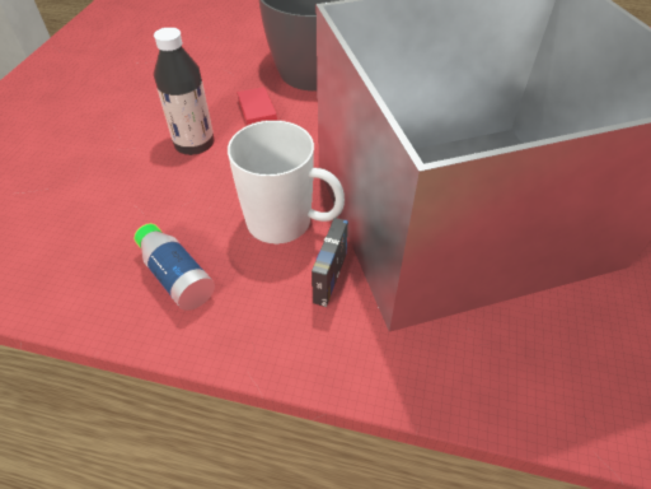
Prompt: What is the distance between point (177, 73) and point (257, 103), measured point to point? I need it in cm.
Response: 16

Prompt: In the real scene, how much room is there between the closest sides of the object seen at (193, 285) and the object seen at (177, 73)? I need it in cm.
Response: 16

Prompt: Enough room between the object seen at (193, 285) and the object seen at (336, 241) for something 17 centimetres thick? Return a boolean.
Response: false

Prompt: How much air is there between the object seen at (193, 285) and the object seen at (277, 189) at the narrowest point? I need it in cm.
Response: 8

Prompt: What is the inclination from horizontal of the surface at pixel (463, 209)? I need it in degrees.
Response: 90

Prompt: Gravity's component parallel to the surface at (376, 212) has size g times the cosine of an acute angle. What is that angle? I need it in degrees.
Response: 0

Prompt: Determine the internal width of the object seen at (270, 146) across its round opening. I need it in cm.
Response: 9

